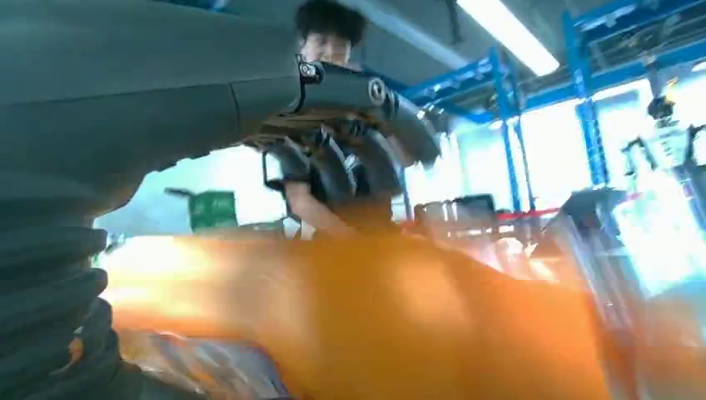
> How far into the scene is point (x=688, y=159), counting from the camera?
approximately 2471 millimetres
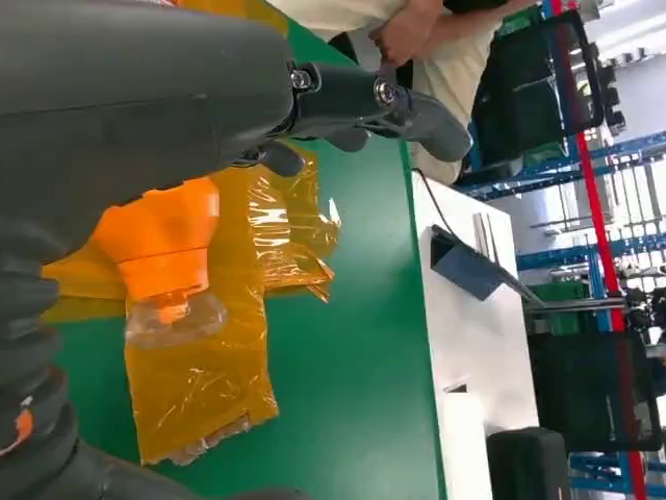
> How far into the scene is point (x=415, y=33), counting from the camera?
approximately 841 millimetres
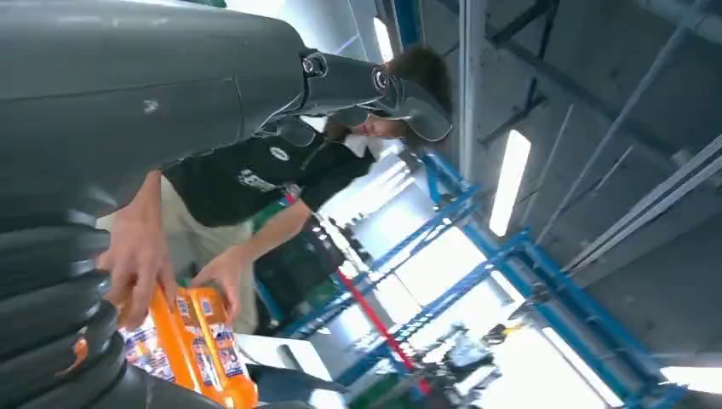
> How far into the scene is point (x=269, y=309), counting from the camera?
approximately 1897 millimetres
